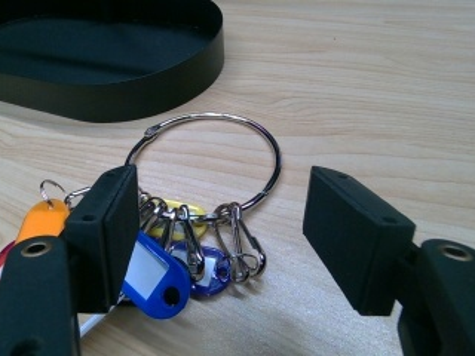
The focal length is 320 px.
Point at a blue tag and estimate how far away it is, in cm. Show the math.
Location: (158, 282)
Edge pixels: (134, 301), (173, 256)
Apparent size = sqrt((173 - 134)**2 + (301 - 256)**2) = 60 px
True size ~ 2.1 cm
Depth = focal length * true size / apparent size = 320 * 2.1 / 60 = 11.2 cm
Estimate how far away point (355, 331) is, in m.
0.119
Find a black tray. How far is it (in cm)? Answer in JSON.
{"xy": [104, 61], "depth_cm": 27.9}
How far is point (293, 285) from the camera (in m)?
0.133
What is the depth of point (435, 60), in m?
0.230
